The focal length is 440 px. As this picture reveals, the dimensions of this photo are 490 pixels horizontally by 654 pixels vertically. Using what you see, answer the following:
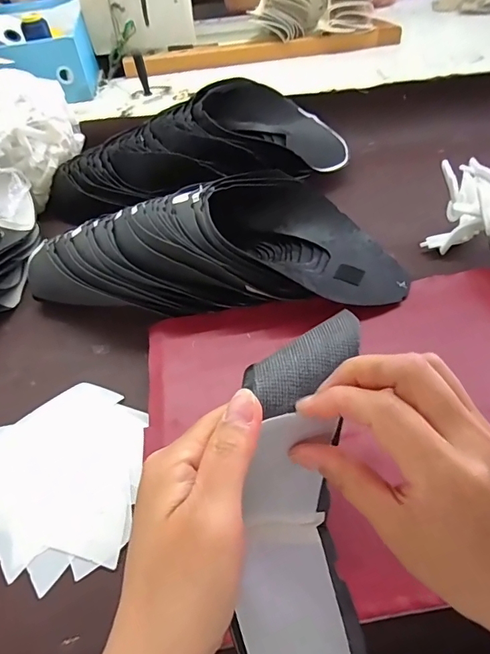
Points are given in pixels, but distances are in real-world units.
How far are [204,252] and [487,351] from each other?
0.959ft

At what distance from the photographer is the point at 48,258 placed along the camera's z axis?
0.482 m

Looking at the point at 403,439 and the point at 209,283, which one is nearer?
the point at 403,439

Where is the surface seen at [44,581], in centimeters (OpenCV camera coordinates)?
(-15.5, 19.7, 33.7)

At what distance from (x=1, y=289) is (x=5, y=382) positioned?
0.471 ft

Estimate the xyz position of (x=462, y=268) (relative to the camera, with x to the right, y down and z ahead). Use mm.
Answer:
(263, -71, 527)

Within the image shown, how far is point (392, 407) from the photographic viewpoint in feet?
0.591

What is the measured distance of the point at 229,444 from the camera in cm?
18.1

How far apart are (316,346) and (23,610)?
0.307m

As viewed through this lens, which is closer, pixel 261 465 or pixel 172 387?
pixel 261 465

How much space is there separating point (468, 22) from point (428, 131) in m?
0.376

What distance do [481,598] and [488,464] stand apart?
0.203ft

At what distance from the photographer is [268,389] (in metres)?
0.210

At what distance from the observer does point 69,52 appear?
72.0 centimetres

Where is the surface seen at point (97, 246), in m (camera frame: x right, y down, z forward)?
(-0.160, -0.087, 0.472)

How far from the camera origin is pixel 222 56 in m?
0.826

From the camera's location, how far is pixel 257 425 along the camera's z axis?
192 millimetres

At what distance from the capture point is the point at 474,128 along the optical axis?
733 millimetres

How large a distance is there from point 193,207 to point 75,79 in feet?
1.500

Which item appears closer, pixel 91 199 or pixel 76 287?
pixel 76 287

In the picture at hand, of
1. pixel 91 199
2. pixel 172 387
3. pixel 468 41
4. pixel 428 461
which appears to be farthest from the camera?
pixel 468 41

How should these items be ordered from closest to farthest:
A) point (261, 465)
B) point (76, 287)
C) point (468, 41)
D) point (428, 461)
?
point (428, 461) < point (261, 465) < point (76, 287) < point (468, 41)

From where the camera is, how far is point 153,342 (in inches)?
18.14
